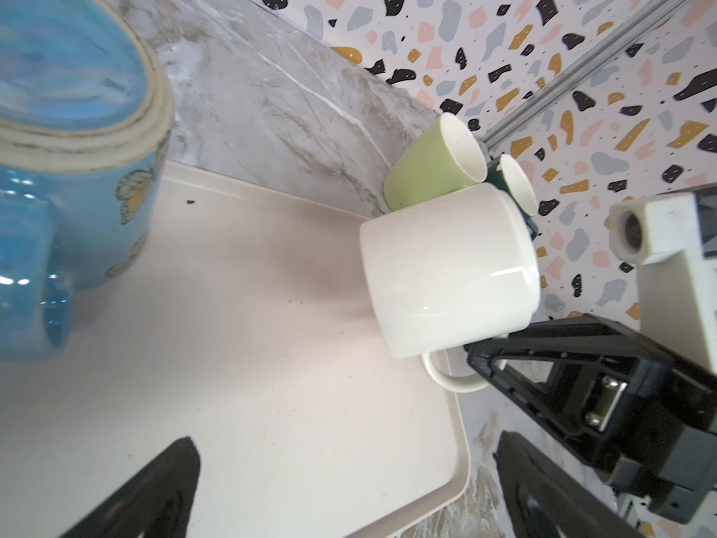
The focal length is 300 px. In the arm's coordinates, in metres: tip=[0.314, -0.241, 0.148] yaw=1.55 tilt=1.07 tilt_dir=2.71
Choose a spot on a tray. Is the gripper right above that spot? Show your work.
Tray: pixel (228, 346)
Where the gripper would land: (224, 447)
Offset right in the picture ≈ -0.008 m
Offset up in the picture ≈ 0.059 m
Picture right, in the arm's axes = (cos(yaw), sin(yaw)) = (cos(1.55), sin(1.55)) = (0.021, 1.000)
Picture up, in the arm's axes = (-sin(yaw), cos(yaw)) = (-1.000, 0.021)
Move = offset right · picture right + offset up · picture up = -0.008 · (0.021, 1.000) + 0.059 · (-1.000, 0.021) = (-0.059, -0.007) m
Goal = tip + move = (0.314, -0.241) + (-0.059, -0.007) = (0.255, -0.248) m
Length of the move = √((-0.059)² + (-0.007)²) = 0.059 m
Lined up (within 0.02 m)? 0.059 ≥ 0.02, so no
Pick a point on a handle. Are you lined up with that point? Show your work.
Handle: pixel (16, 299)
Where the gripper would land: (224, 447)
Offset right in the picture ≈ -0.097 m
Offset up in the picture ≈ 0.040 m
Picture right, in the arm's axes = (cos(yaw), sin(yaw)) = (cos(1.55), sin(1.55)) = (0.021, 1.000)
Picture up, in the arm's axes = (-sin(yaw), cos(yaw)) = (-1.000, 0.021)
Move = offset right · picture right + offset up · picture up = -0.097 · (0.021, 1.000) + 0.040 · (-1.000, 0.021) = (-0.042, -0.096) m
Goal = tip + move = (0.314, -0.241) + (-0.042, -0.096) = (0.272, -0.337) m
Length of the move = √((-0.042)² + (-0.096)²) = 0.105 m
Lined up (within 0.02 m)? 0.105 ≥ 0.02, so no
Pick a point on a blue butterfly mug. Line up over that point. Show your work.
Blue butterfly mug: pixel (49, 96)
Where the gripper would land: (224, 447)
Offset right in the picture ≈ -0.104 m
Offset up in the picture ≈ 0.094 m
Picture right, in the arm's axes = (cos(yaw), sin(yaw)) = (cos(1.55), sin(1.55)) = (0.021, 1.000)
Picture up, in the arm's axes = (-sin(yaw), cos(yaw)) = (-1.000, 0.021)
Move = offset right · picture right + offset up · picture up = -0.104 · (0.021, 1.000) + 0.094 · (-1.000, 0.021) = (-0.096, -0.102) m
Goal = tip + move = (0.314, -0.241) + (-0.096, -0.102) = (0.218, -0.343) m
Length of the move = √((-0.096)² + (-0.102)²) = 0.140 m
Already lined up (within 0.02 m)? 0.140 ≥ 0.02, so no
